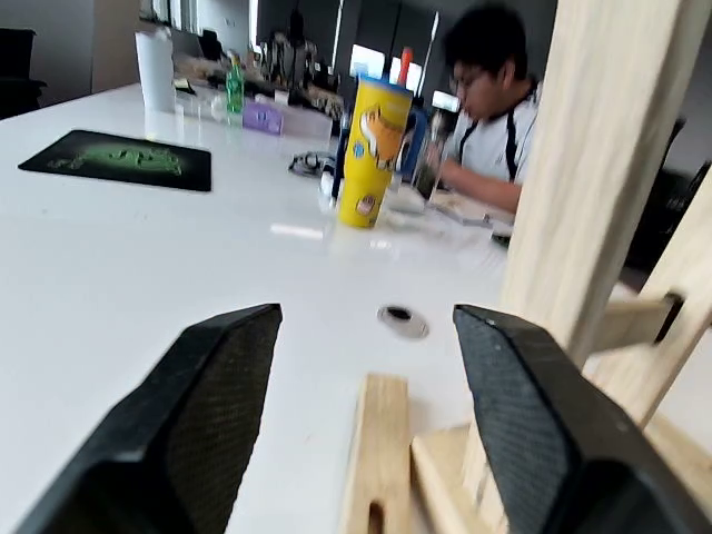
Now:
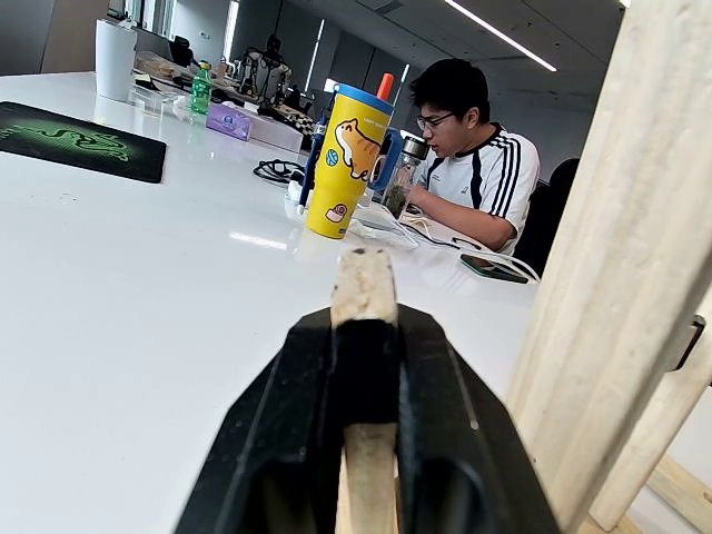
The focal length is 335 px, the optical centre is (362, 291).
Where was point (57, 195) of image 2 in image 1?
[131, 214]
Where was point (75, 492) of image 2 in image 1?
hidden
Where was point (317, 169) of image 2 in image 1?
[345, 163]
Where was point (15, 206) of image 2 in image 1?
[102, 228]
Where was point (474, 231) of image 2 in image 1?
[509, 205]
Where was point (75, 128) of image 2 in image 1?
[133, 147]
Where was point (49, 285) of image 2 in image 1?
[140, 292]
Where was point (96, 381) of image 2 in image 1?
hidden
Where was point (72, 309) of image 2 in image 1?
[160, 311]
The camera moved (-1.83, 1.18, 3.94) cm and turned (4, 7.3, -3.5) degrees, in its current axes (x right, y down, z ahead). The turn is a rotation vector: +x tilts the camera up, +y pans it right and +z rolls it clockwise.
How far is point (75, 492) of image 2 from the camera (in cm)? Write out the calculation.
Match in image 1: hidden, so can't triangulate
Depth by eye ~ 13.2 cm
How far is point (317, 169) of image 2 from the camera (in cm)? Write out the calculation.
Match in image 1: (345, 163)
Lens distortion: small
Without the rotation = (345, 163) rotated by (-4, -7.3, 3.5) degrees = (310, 186)
Disparity in y = 186 - 169 = 17 px
Pixels from centre = 186 - 291 = -105 px
Depth = (focal length * move down - pixels from centre * move ahead) / disparity = (335 * 1.18 - (-105) * 3.94) / 17 = (395.3 - (-413.7)) / 17 = 809 / 17 = 47.6 cm
